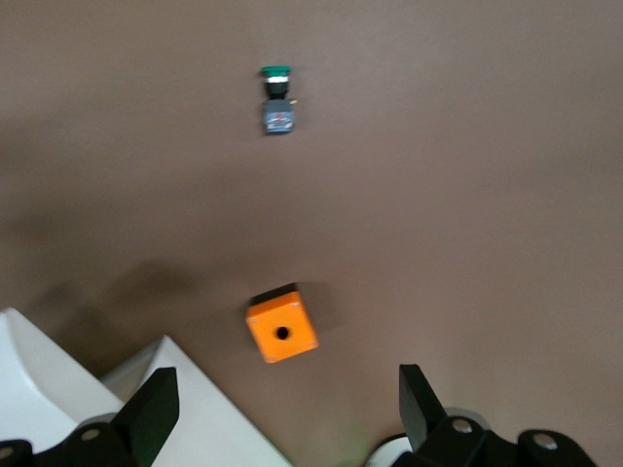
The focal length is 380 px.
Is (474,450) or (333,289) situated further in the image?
(333,289)

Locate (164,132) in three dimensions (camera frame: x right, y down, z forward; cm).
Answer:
(-19.4, -13.3, 48.7)

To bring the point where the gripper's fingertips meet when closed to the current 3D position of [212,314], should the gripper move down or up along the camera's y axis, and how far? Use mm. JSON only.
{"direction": "down", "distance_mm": 61}

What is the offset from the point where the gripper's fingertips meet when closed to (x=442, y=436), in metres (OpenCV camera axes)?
(0.045, -0.005, -0.063)

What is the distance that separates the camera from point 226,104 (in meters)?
0.482

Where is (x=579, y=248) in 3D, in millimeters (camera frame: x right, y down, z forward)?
(417, 21, 585)

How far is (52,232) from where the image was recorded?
1.682 ft

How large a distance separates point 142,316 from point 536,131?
630mm

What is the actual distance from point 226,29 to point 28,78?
248mm

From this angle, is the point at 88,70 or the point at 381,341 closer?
the point at 88,70

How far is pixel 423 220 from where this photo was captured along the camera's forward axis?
551 millimetres

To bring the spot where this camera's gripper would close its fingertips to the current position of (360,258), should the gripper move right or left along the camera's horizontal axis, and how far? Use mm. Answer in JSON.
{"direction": "right", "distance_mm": 80}

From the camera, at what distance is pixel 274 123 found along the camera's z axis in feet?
1.531

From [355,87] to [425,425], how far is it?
17.71 inches

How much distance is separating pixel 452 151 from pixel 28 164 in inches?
22.23

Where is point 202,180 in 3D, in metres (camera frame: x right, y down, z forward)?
(-0.150, -0.074, 0.509)

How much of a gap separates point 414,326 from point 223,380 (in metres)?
0.321

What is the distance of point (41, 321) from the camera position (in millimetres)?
551

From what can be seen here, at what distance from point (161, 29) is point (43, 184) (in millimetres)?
254

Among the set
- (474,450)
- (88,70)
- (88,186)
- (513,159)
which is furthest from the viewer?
(513,159)

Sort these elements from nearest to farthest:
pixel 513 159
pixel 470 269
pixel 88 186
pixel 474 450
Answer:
pixel 474 450 < pixel 88 186 < pixel 513 159 < pixel 470 269

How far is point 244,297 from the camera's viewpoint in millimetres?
565

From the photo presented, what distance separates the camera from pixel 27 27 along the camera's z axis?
17.28 inches

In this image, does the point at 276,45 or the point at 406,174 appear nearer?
the point at 276,45

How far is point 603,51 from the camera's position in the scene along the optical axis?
0.497 m

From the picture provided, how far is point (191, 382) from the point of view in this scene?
0.549 meters

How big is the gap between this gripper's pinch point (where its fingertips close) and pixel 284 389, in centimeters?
50.1
